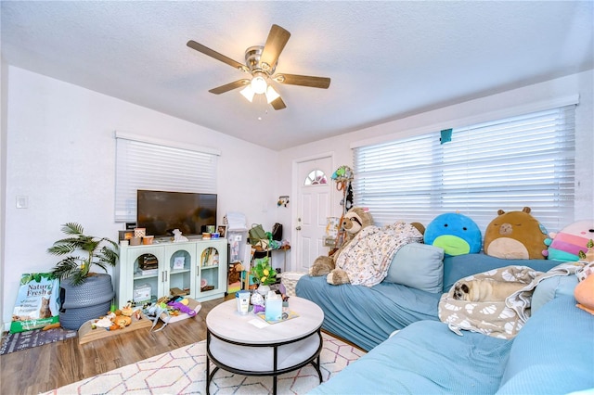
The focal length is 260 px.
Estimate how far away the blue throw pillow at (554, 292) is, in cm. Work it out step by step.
Edges: (530, 303), (578, 280)
Actual span: about 28.5 cm
Apparent span = sqrt((578 - 530)^2 + (303 - 280)^2) = 53 px
Depth = focal length * actual span / apparent span = 260 * 28.5 / 53 = 139.8 cm
